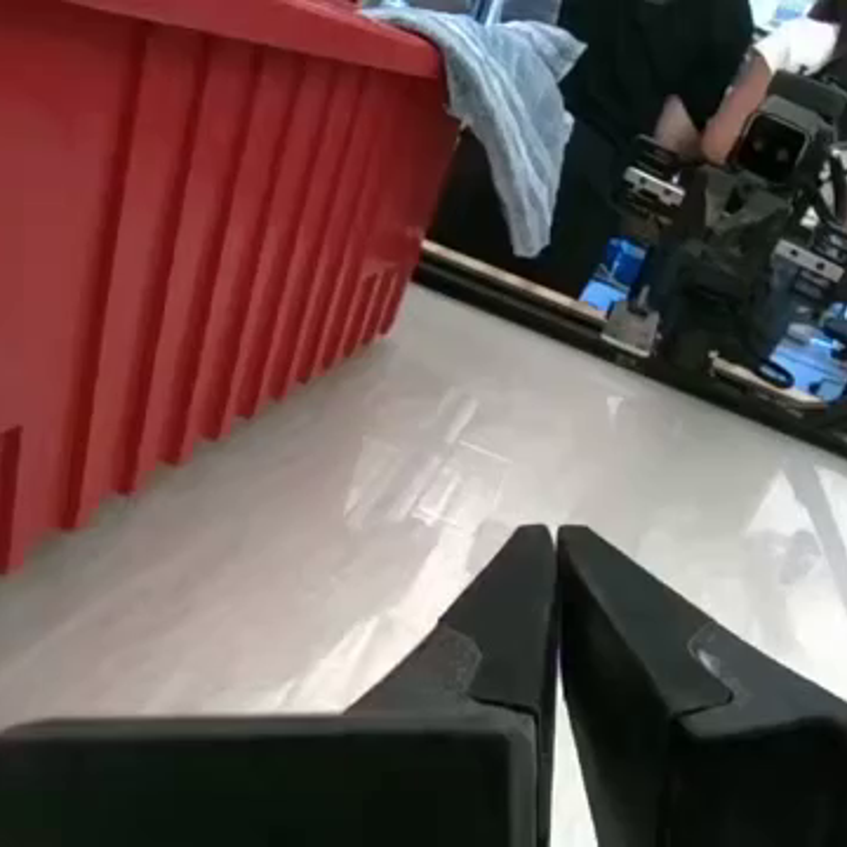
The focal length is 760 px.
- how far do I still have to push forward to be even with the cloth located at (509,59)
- ~40.3 cm
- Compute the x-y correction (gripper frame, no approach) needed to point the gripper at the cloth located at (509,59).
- 0.5 cm right, 10.9 cm up
